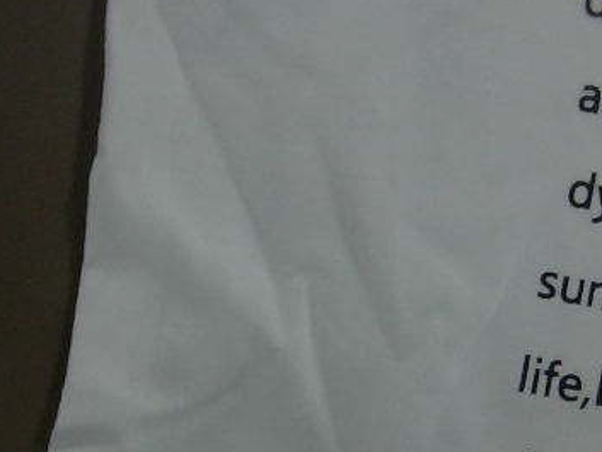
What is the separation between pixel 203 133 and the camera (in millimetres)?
175

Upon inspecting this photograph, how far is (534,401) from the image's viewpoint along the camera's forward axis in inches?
7.46

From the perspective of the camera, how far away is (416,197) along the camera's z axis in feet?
0.606

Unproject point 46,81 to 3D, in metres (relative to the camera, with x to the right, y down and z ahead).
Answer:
(-0.055, -0.031, 0.169)

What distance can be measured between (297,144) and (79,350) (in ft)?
0.218

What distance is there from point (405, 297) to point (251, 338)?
37 millimetres

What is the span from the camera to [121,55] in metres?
0.171

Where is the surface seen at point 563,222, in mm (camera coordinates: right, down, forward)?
(61, -1, 191)

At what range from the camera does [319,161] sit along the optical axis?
0.180 meters

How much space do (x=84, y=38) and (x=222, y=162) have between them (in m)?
0.040

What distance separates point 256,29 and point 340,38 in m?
0.019

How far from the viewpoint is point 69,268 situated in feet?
0.557

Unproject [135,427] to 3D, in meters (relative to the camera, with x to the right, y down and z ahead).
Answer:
(-0.036, 0.044, 0.171)

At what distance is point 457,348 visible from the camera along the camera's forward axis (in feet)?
0.611

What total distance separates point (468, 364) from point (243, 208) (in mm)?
64

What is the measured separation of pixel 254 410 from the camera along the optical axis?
17.6 centimetres

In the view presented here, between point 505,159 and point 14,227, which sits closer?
point 14,227

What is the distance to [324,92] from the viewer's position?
7.10 inches

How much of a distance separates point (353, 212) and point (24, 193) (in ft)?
0.239
